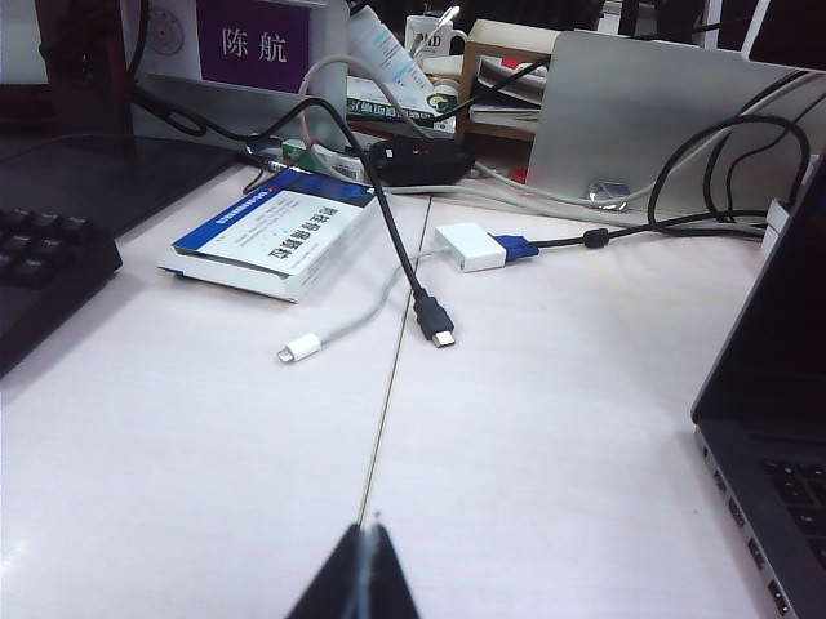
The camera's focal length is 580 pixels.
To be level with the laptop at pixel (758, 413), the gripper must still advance 19 centimetres.
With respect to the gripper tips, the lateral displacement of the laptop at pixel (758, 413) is 19 centimetres to the right.
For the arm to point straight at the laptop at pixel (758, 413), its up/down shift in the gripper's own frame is 13 centimetres down.
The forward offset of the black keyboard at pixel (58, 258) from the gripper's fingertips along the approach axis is 26 centimetres.
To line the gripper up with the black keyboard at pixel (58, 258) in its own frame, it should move 22 centimetres to the left and 7 centimetres down.
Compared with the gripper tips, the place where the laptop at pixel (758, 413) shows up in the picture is higher.
